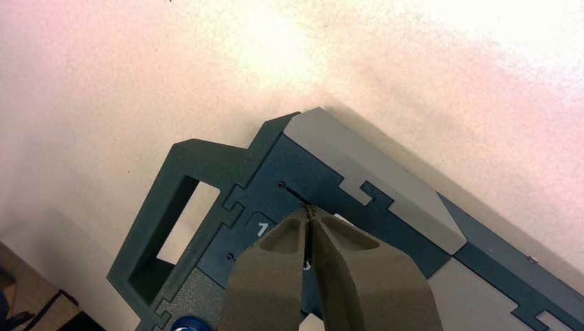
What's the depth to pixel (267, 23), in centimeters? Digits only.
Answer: 21.8
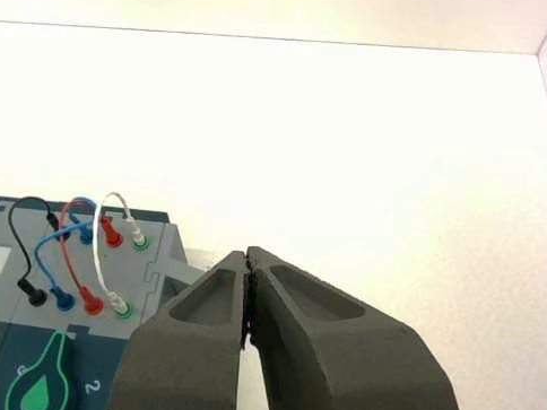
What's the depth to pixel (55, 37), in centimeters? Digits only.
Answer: 65.3
